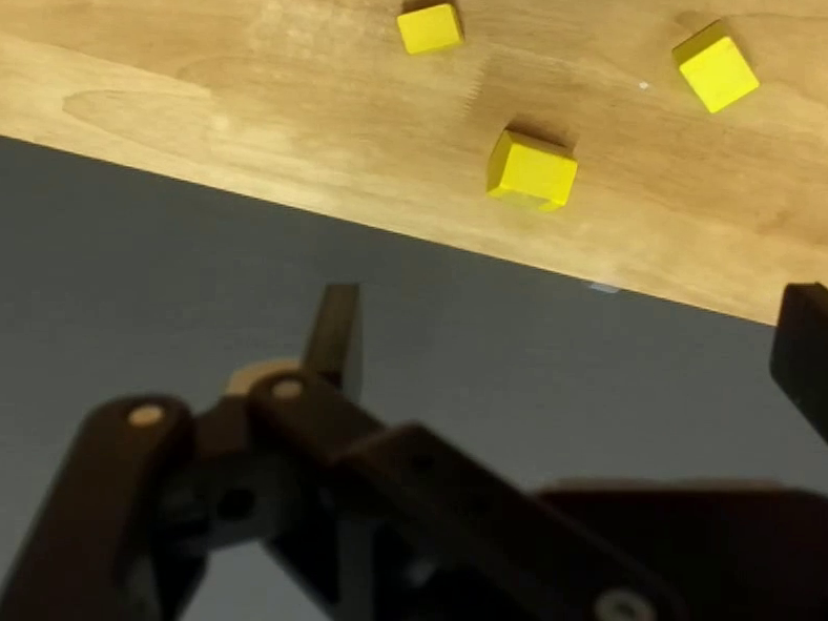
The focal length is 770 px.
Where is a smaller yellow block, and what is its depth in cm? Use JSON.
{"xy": [712, 65], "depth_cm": 39.5}
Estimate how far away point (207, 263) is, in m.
0.562
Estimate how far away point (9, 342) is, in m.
0.599
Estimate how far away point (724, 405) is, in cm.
70.6
